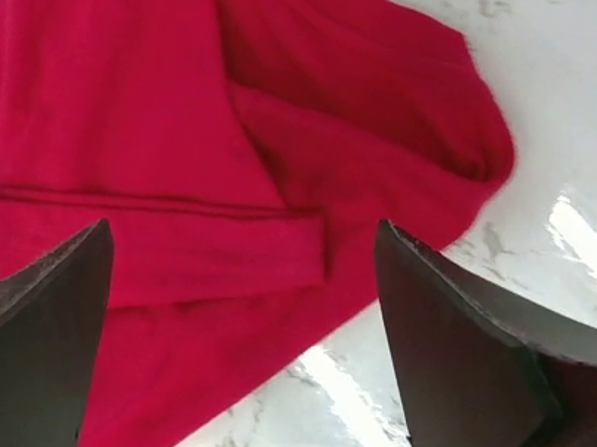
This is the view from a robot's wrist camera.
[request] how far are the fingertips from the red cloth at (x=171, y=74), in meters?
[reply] 0.113
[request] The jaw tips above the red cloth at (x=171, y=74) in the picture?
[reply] no
